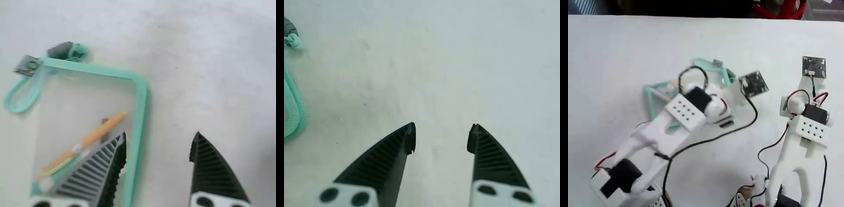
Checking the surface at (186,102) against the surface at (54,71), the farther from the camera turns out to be the surface at (54,71).
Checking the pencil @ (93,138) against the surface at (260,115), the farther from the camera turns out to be the pencil @ (93,138).
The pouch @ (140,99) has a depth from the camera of 8.7 inches.
